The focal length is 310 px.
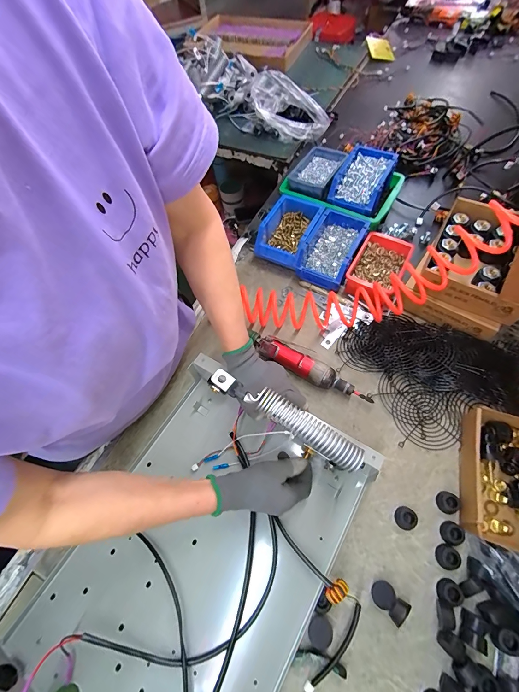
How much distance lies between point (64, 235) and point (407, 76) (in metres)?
1.38

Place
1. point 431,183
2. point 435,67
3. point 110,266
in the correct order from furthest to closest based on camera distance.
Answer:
1. point 435,67
2. point 431,183
3. point 110,266

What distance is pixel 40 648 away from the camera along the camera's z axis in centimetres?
40.3

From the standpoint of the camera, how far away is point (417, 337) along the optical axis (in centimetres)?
56.7

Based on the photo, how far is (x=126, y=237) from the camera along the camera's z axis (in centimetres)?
26.4

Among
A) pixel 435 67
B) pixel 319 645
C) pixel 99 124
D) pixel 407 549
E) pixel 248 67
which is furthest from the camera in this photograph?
pixel 435 67

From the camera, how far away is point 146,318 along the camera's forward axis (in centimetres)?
31.8

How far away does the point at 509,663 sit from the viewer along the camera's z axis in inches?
15.20

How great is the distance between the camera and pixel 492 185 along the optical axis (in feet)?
2.50

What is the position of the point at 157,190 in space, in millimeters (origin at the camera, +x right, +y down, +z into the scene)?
(-92, -142, 282)

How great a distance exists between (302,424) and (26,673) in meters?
0.47

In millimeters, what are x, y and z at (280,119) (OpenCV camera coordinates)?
(57, -616, 843)

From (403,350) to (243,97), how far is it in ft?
3.02

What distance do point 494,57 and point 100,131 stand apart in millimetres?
1515

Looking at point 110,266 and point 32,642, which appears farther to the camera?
point 32,642

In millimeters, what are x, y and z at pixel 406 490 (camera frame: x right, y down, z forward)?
(227, 224, 481)

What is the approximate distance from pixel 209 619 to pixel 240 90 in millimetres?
1266

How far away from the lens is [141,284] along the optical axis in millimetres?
295

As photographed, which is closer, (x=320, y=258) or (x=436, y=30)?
(x=320, y=258)

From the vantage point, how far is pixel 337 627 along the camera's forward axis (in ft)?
1.34

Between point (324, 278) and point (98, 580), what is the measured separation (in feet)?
2.04

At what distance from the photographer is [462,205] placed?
61.7 centimetres

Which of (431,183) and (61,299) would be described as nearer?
(61,299)
